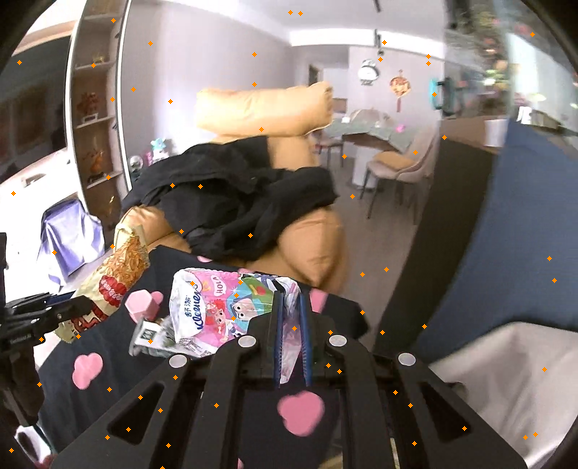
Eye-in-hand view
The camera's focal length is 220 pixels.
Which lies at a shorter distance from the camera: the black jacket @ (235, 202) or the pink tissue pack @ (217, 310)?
The pink tissue pack

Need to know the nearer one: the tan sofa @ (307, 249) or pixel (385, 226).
The tan sofa @ (307, 249)

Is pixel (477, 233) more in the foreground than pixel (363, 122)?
Yes

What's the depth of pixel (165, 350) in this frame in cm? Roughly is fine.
29 centimetres

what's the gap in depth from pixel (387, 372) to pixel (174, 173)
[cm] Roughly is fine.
51 centimetres

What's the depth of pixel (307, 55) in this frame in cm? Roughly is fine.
351 centimetres

